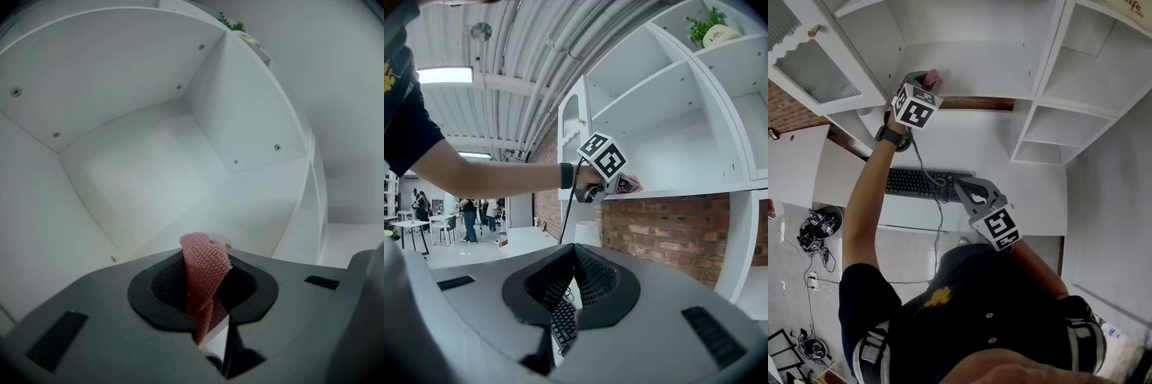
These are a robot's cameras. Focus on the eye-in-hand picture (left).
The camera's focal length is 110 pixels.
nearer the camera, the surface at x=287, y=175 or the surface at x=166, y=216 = surface at x=287, y=175
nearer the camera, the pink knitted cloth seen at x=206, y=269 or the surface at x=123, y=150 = pink knitted cloth seen at x=206, y=269
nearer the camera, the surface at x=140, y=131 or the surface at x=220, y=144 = surface at x=140, y=131
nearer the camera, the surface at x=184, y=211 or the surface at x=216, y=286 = surface at x=216, y=286
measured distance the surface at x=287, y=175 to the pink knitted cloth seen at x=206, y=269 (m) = 0.202
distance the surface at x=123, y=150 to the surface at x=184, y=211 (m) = 0.215
